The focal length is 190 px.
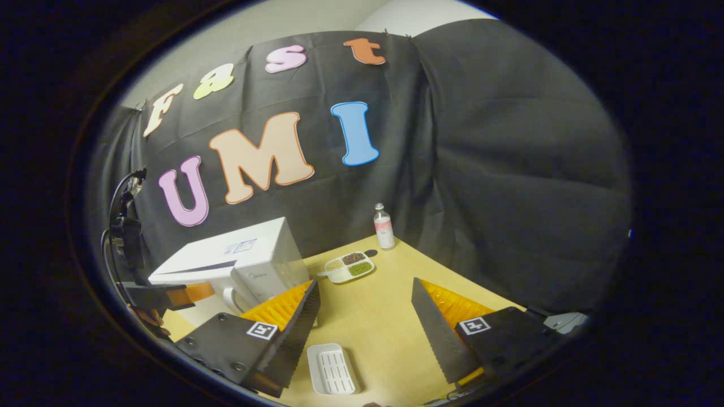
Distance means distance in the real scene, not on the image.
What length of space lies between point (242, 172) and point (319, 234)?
0.417 m

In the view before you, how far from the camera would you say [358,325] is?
34.1 cm

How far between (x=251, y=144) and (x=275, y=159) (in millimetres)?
121

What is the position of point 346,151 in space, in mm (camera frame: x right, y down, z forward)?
(-58, -258, 671)

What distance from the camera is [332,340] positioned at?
0.303 m

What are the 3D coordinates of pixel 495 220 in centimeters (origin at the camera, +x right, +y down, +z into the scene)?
(60.1, 5.3, 64.8)

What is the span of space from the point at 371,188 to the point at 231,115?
27.26 inches

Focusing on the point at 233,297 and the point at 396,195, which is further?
the point at 396,195

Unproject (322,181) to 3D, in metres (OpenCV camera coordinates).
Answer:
(-0.149, -0.123, 0.672)

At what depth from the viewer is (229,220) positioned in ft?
1.896

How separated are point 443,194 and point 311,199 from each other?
644mm

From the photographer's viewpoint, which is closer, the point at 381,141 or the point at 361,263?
the point at 361,263

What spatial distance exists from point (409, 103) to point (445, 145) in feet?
0.942

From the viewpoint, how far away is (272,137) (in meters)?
0.556

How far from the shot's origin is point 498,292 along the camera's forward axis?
0.691 metres

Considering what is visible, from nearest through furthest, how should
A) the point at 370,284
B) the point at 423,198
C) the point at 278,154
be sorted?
the point at 370,284 → the point at 278,154 → the point at 423,198

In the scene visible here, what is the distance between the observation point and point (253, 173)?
0.569 metres

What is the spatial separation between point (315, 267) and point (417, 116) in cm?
86.8

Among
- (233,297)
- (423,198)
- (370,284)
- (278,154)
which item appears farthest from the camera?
(423,198)

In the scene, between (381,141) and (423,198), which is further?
(423,198)

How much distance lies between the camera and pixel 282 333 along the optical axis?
0.065m

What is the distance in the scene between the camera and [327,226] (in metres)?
0.730

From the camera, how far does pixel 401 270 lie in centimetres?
52.2
